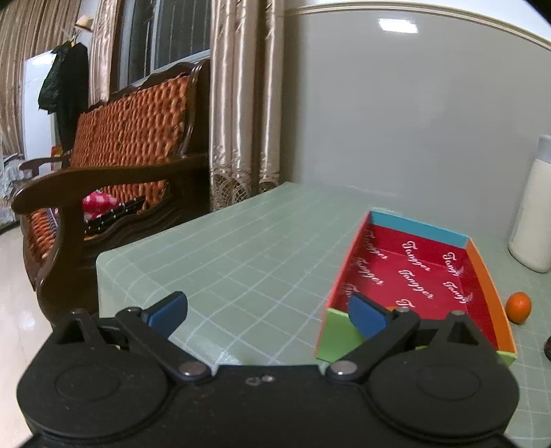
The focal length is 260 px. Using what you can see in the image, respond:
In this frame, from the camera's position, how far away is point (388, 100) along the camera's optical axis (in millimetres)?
520

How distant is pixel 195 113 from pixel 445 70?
27.81 inches

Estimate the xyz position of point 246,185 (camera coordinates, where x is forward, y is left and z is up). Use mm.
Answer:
(678, 65, 125)

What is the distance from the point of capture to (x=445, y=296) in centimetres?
25.9

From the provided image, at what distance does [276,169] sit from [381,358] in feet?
2.190

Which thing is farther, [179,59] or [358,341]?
[179,59]

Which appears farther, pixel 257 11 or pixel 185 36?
pixel 185 36

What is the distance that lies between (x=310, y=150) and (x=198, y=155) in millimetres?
327

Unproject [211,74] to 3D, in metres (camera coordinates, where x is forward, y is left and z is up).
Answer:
(0.628, 0.170, 0.456)

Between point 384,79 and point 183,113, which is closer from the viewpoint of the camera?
point 384,79

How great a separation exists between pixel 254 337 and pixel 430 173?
21.81 inches

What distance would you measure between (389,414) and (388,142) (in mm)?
637

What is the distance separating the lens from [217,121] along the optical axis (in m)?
0.655

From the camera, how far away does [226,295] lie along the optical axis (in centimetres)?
26.4

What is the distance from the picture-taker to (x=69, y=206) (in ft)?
1.467

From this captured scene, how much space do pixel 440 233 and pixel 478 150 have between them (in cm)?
32.5

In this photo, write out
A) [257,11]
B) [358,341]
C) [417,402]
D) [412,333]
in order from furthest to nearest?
[257,11] > [358,341] > [412,333] > [417,402]

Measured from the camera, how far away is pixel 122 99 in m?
0.989

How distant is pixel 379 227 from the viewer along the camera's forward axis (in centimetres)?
35.5

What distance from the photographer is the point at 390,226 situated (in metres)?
0.349

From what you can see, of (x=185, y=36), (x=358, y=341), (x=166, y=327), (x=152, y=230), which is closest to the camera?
(x=166, y=327)

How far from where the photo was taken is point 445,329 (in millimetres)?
72

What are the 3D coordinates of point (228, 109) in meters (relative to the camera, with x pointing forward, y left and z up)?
(0.623, 0.112, 0.326)
